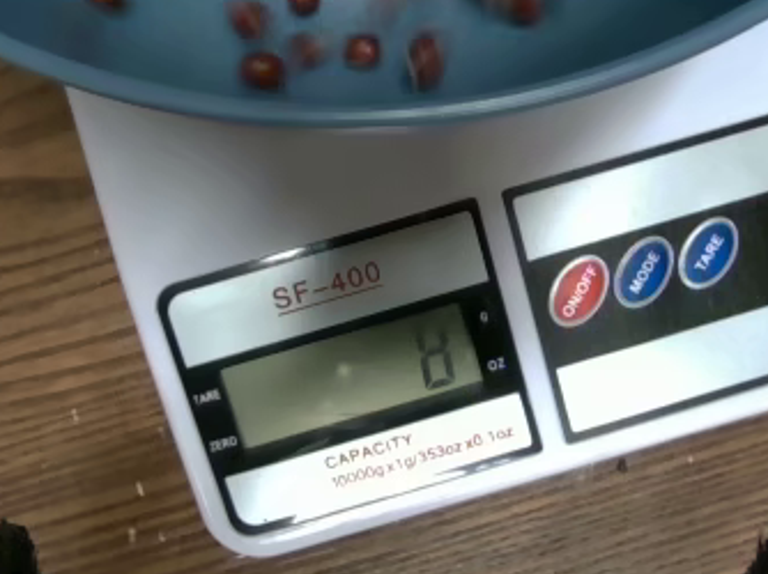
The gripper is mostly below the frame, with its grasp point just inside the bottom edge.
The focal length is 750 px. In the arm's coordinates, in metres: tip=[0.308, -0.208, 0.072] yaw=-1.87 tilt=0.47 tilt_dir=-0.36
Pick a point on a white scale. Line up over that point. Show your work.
White scale: pixel (477, 304)
Where the gripper would land: (395, 469)
Error right in the picture ≈ 0.016 m
Error up in the picture ≈ 0.035 m
Picture right, in the arm's axes = (cos(yaw), sin(yaw)) = (cos(-1.87), sin(-1.87)) = (-0.295, -0.956)
Picture up, in the arm's axes = (-sin(yaw), cos(yaw)) = (0.956, -0.295)
Move = error right × picture right + error up × picture up = 0.016 × (-0.295, -0.956) + 0.035 × (0.956, -0.295) = (0.029, -0.026) m
New position = tip + move = (0.308, -0.208) + (0.029, -0.026) = (0.337, -0.234) m
Distance to move = √(0.029² + (-0.026)²) = 0.039 m
Lined up to begin with (within 0.02 m)? 0.039 ≥ 0.02, so no
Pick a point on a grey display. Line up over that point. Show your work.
Grey display: pixel (311, 386)
Where the gripper would land: (395, 469)
Error right in the picture ≈ -0.018 m
Error up in the picture ≈ 0.017 m
Picture right, in the arm's axes = (cos(yaw), sin(yaw)) = (cos(-1.87), sin(-1.87)) = (-0.295, -0.956)
Picture up, in the arm's axes = (-sin(yaw), cos(yaw)) = (0.956, -0.295)
Move = error right × picture right + error up × picture up = -0.018 × (-0.295, -0.956) + 0.017 × (0.956, -0.295) = (0.022, 0.012) m
New position = tip + move = (0.308, -0.208) + (0.022, 0.012) = (0.330, -0.196) m
Distance to move = √(0.022² + 0.012²) = 0.025 m
Lined up to begin with (within 0.02 m)? 0.025 ≥ 0.02, so no
